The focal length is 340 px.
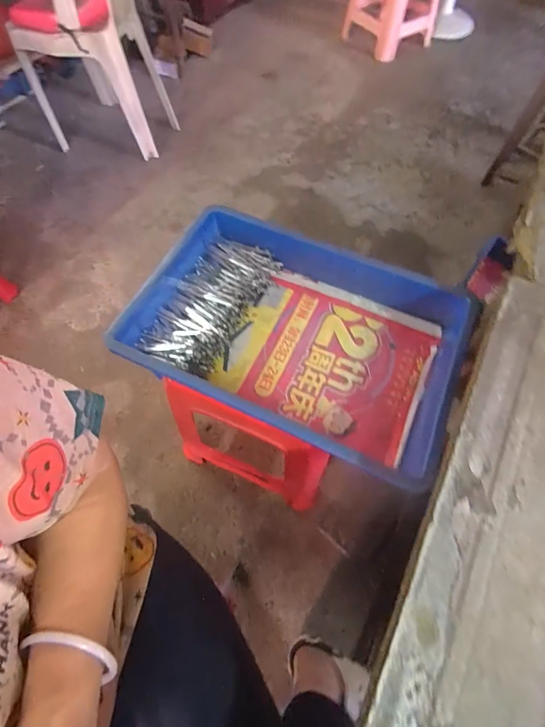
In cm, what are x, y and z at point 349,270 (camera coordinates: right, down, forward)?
(12.0, -14.5, 53.4)

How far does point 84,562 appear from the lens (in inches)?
10.07

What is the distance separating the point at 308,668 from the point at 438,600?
58.4 cm

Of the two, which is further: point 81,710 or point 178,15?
point 178,15

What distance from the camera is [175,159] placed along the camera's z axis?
1529mm

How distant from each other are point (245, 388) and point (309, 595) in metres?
0.588

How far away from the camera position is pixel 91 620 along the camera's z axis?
0.795 ft

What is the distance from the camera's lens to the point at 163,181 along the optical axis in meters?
1.449

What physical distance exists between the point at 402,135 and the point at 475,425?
1.777 meters

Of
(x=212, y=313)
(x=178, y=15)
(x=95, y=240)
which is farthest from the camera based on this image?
(x=178, y=15)

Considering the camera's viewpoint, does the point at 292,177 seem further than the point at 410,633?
Yes

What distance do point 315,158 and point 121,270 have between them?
1039mm

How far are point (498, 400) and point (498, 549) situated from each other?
124 millimetres

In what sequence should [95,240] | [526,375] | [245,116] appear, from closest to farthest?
[526,375] → [95,240] → [245,116]

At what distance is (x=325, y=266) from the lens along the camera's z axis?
548 millimetres

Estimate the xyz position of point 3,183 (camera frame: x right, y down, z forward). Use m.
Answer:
(-1.167, -0.779, 1.492)

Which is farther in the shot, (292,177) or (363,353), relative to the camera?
(292,177)

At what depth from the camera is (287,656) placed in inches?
29.04

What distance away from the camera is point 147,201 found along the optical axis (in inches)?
54.22

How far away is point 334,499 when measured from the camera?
0.863 meters

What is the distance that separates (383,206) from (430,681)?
1406mm

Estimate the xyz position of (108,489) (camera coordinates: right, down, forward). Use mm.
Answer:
(-144, 110, 302)

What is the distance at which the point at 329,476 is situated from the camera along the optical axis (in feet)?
2.939
